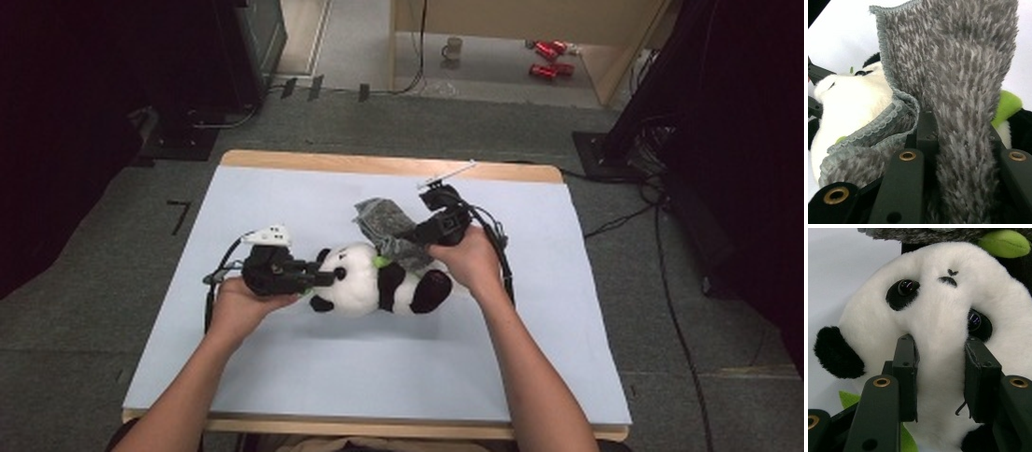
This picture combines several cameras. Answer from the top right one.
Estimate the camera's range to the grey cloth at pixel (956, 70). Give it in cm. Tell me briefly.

The z-distance from the camera to the grey cloth at pixel (956, 70) is 8 centimetres.

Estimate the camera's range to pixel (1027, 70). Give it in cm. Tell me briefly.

Along the camera's viewing axis, pixel (1027, 70) is 20 centimetres out.

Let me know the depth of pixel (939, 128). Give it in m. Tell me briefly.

Pixel (939, 128) sits 0.08 metres from the camera.

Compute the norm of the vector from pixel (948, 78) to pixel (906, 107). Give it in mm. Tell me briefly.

Going straight from pixel (948, 78) to pixel (906, 107) covers 49 millimetres.

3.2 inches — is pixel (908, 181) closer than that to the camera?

Yep.

